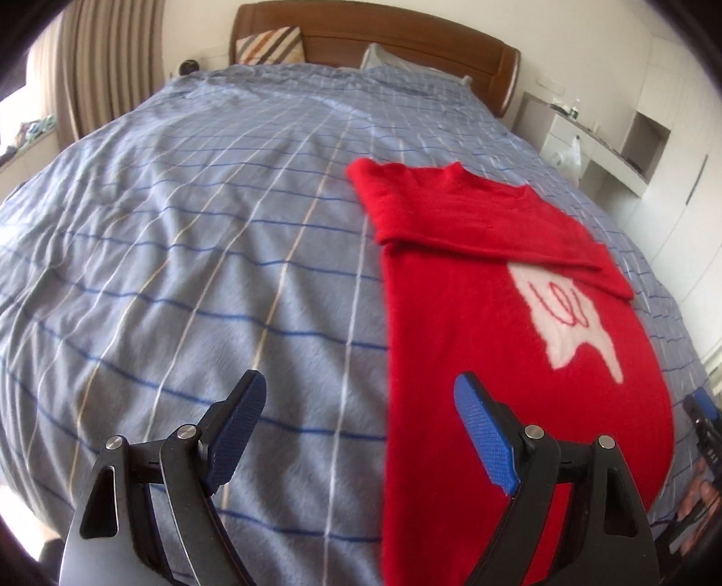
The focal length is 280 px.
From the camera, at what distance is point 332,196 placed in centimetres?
26.5

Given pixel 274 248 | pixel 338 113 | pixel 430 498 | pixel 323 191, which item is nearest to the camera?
pixel 430 498

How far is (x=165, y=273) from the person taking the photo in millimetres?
162

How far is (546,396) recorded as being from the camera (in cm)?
13.7

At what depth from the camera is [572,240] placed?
1.018 feet

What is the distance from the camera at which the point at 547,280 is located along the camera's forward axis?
0.746 feet

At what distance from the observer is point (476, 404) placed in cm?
8.8

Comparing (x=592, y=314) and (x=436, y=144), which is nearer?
(x=592, y=314)

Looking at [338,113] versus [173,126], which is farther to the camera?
[338,113]

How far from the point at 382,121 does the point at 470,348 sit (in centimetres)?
54.2

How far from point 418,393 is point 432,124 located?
732mm

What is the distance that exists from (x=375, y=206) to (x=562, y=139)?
171.6cm

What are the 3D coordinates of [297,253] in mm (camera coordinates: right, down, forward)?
(-46, -28, 198)

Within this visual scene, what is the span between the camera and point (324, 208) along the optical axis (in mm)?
249

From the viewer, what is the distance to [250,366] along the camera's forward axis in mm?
135

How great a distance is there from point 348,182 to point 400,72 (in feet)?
4.21

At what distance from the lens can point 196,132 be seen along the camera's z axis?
0.36m

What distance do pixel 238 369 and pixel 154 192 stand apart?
0.800 feet

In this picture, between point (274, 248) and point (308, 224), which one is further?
point (308, 224)

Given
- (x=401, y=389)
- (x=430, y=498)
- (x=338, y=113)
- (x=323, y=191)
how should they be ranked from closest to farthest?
(x=430, y=498) → (x=401, y=389) → (x=323, y=191) → (x=338, y=113)

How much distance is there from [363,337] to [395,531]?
0.11m

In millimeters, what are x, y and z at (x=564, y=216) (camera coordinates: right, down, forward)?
(334, -128, 359)

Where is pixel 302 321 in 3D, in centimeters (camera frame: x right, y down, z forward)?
(-3.4, 1.6, 15.9)
